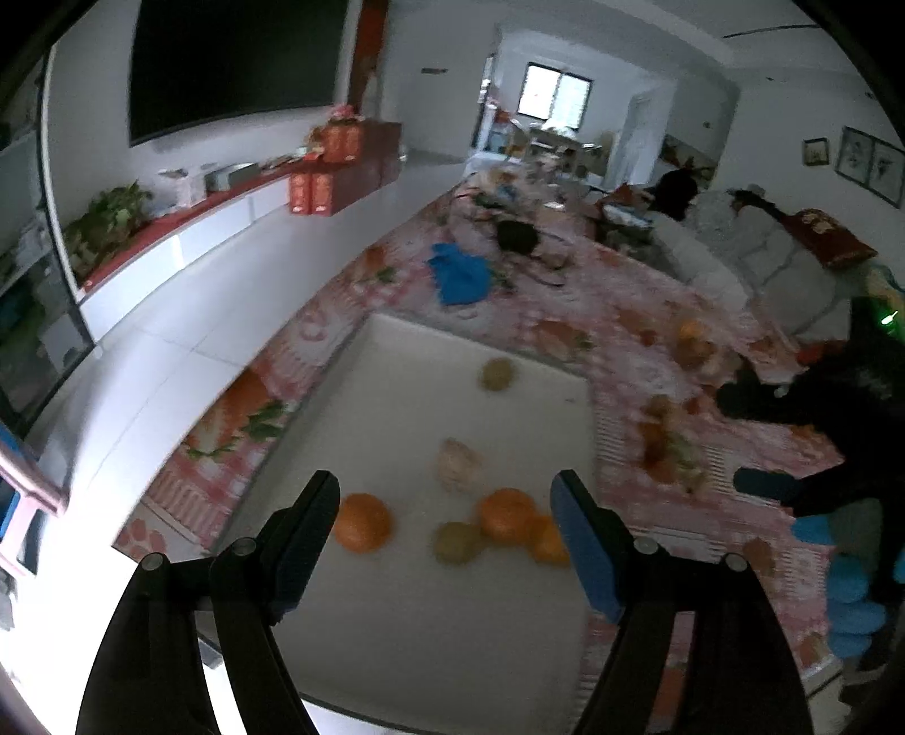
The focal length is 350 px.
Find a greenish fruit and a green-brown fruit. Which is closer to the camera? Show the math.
Greenish fruit: at (457, 541), depth ≈ 18.5 cm
Green-brown fruit: at (498, 375), depth ≈ 29.5 cm
Depths: 18.5 < 29.5
Answer: greenish fruit
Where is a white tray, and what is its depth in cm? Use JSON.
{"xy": [406, 351], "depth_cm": 32.0}
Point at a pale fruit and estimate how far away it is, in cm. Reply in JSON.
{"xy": [459, 462], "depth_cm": 22.2}
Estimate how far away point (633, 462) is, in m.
0.276
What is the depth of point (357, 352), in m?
0.295
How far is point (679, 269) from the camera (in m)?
1.542
